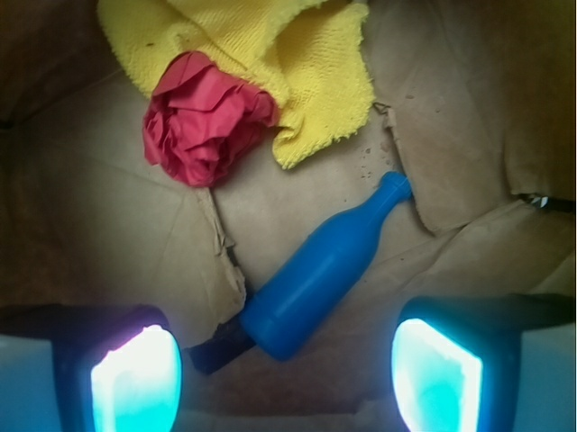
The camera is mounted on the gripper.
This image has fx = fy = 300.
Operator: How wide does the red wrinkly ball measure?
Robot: 5 centimeters.
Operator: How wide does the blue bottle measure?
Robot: 3 centimeters.
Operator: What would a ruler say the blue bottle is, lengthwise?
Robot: 11 centimeters.
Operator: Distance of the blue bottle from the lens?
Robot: 14 centimeters.
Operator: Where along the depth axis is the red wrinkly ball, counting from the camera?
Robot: 11 centimeters.
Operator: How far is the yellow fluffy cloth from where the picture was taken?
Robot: 14 centimeters.
